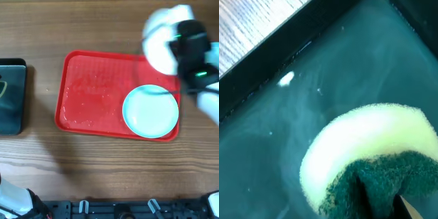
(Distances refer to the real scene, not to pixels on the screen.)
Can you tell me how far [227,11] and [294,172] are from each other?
0.122 m

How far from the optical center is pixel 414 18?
0.162 meters

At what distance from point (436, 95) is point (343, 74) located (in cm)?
7.6

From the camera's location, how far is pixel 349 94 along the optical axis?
173mm

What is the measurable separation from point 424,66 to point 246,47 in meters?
0.131

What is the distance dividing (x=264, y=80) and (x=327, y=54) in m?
0.047

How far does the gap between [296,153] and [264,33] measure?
3.47 inches

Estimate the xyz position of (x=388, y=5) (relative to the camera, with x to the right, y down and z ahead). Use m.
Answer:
(0.046, -0.080, 0.171)

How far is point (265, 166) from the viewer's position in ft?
0.571

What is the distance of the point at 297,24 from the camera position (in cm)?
14.0

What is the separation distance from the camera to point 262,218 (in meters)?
0.175

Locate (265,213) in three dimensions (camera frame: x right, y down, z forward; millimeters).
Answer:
(-44, 74, 175)

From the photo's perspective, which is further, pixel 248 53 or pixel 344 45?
pixel 344 45

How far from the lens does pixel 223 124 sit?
0.172 m

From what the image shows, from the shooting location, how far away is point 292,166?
174 mm

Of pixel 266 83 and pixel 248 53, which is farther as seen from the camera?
pixel 266 83

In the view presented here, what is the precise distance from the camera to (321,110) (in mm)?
173

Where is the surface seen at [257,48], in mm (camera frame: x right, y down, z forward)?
(-37, -32, 132)

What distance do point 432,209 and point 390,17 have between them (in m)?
0.156

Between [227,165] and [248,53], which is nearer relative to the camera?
[248,53]

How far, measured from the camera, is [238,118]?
173mm
